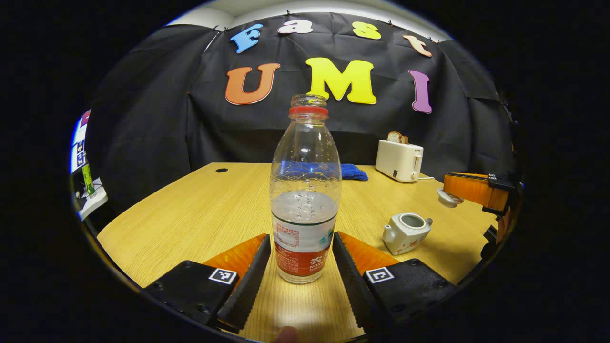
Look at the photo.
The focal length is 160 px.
### Give the depth of the open teapot @ (406,232) relative to the camera. Use inches. Leave out the unit.
6.3

### Estimate the extra distance from the camera to the surface at (232,112) compared with the surface at (272,193). Use inches. Leave out the unit.
19.0

### How far away from the viewer does the surface at (307,121) sit? Use inches. Leave out the unit.
4.0

### Work out whether the surface at (253,159) or the surface at (309,175) is the more distant one.
surface at (253,159)

### Please compute the straight-line distance between the surface at (265,124) and the open teapot @ (406,232). Use inches. Leave out the unit.
25.3

### depth of the surface at (341,77)
Use inches. Leave out the unit.
21.1

### Need depth of the surface at (265,124) from the camera. Use inches. Leave out the unit.
23.9

